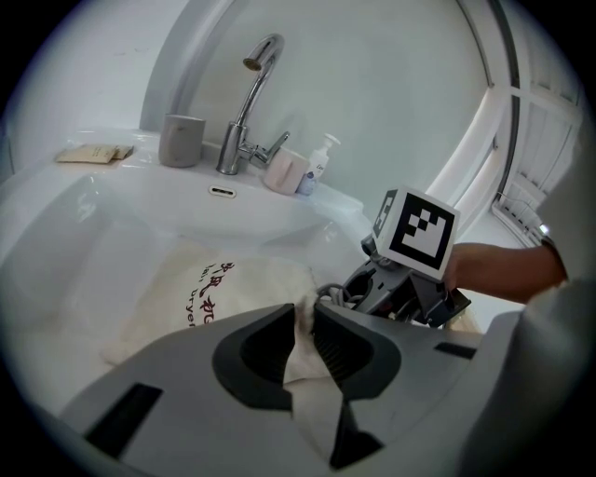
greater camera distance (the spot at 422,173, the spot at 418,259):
The spot at 422,173
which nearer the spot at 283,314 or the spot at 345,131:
The spot at 283,314
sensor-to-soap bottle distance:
33.0 cm
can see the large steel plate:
No
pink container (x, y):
284,170
